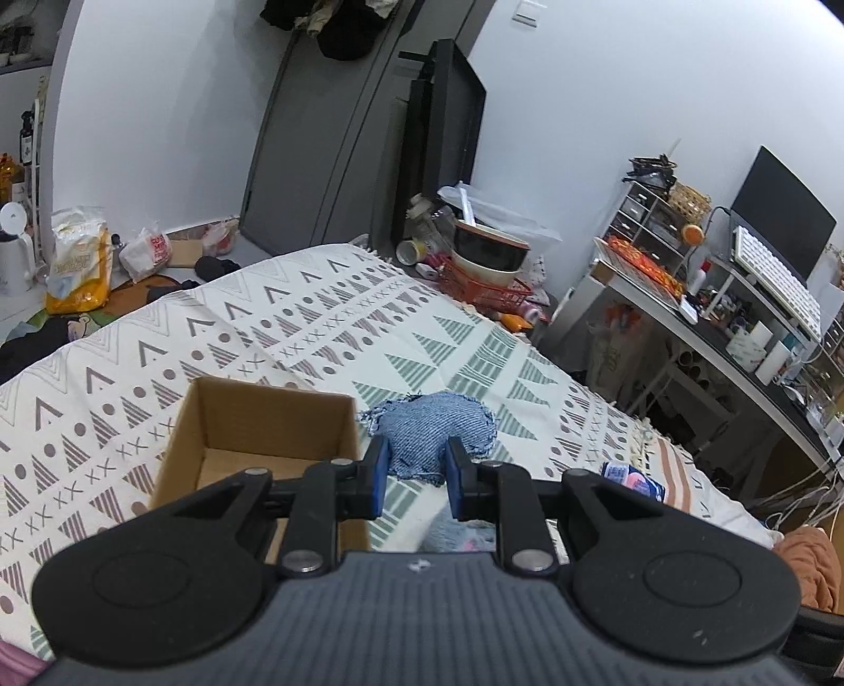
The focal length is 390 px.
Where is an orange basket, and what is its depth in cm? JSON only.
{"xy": [458, 284], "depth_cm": 79.8}
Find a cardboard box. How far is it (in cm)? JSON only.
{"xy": [232, 427], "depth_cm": 35.2}
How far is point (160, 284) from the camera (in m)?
1.166
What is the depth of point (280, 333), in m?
0.543
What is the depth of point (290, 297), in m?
0.606
